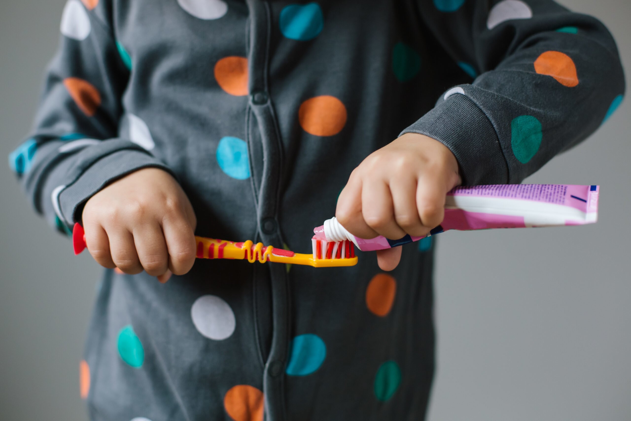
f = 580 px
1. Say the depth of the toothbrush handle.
13.1 inches
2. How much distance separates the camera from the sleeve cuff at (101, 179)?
13.3 inches
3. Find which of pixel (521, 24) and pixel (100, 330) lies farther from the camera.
pixel (100, 330)
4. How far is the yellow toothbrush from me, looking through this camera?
12.8 inches
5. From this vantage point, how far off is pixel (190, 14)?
15.3 inches
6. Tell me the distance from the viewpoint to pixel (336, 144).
15.1 inches
